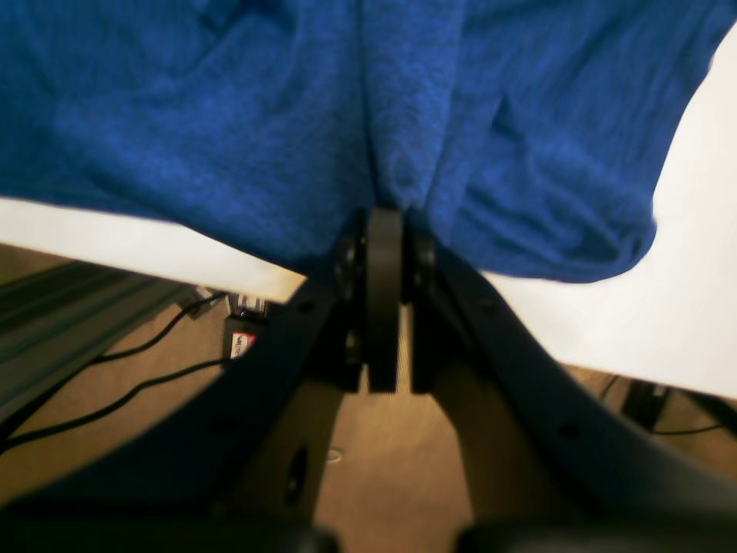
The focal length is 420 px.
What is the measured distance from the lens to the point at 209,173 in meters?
0.17

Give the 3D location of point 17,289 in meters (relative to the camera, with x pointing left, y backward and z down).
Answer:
(0.253, -0.318, 0.009)

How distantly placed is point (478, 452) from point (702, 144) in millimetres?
203

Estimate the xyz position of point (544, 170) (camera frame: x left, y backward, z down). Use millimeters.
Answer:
(-79, -184, -48)

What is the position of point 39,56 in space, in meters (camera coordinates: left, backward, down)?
(0.130, -0.173, -0.087)

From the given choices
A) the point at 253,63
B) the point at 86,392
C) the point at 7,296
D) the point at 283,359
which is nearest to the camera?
the point at 283,359

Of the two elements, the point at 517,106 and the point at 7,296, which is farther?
the point at 7,296

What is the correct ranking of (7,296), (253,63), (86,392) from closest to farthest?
(253,63), (7,296), (86,392)

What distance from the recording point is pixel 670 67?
17.6 centimetres

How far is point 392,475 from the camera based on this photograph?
3.662ft

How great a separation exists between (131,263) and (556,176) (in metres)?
0.21

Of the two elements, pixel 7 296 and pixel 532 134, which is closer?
pixel 532 134

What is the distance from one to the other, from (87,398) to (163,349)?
0.797 ft

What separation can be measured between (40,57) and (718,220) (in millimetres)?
312

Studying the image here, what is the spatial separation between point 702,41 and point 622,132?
0.05 metres

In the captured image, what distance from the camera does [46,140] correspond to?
0.580 ft

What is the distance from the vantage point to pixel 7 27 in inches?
7.06

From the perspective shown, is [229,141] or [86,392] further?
[86,392]

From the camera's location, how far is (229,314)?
0.95 meters

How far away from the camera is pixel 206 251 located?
0.21m

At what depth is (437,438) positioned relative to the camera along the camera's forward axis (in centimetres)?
108.5

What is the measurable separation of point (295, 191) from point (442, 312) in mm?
109

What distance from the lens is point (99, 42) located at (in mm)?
170
